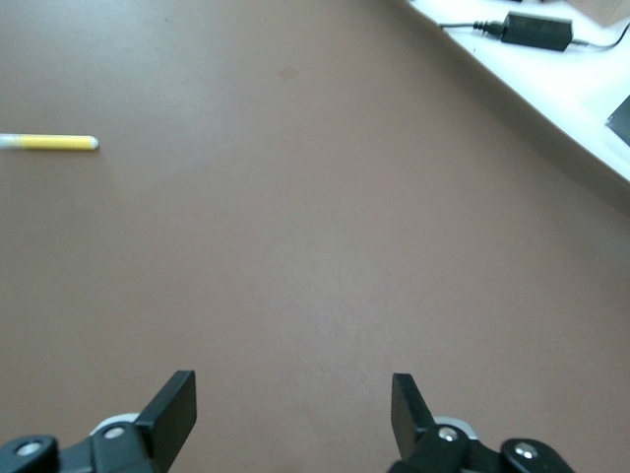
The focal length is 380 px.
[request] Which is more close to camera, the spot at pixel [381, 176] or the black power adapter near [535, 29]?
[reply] The spot at pixel [381, 176].
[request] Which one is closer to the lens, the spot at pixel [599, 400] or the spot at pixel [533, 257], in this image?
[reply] It looks like the spot at pixel [599, 400] is nearer.
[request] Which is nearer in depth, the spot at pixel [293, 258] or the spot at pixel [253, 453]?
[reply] The spot at pixel [253, 453] is closest.
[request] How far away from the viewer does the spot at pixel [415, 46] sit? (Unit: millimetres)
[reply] Maybe 598 mm.
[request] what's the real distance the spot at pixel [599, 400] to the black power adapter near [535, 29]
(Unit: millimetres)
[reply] Around 552 mm, point to point.
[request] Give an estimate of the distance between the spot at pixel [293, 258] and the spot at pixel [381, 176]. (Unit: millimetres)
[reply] 157 mm
